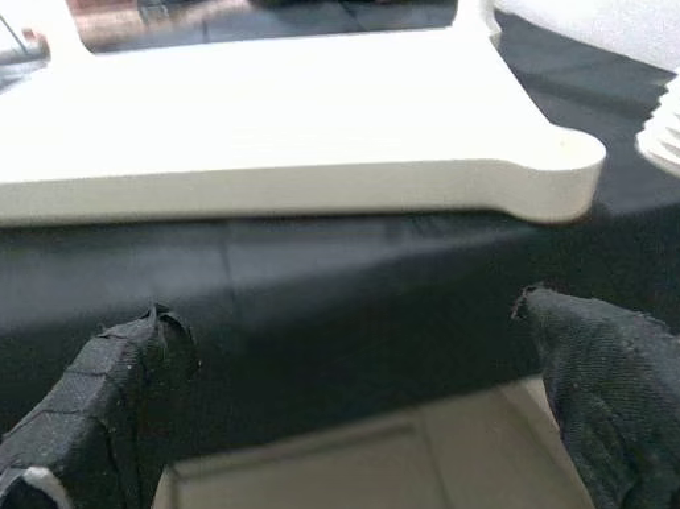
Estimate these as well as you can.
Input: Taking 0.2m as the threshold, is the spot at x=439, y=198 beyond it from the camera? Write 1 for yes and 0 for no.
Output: 1
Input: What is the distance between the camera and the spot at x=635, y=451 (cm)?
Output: Depth: 7cm.
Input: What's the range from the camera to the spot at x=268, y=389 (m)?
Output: The spot at x=268, y=389 sits about 0.30m away.
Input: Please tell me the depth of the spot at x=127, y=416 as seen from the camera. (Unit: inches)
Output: 3in.
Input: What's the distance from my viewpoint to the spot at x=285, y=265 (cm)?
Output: It's about 29cm away.
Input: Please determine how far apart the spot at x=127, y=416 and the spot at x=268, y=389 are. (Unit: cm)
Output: Roughly 23cm in a straight line.
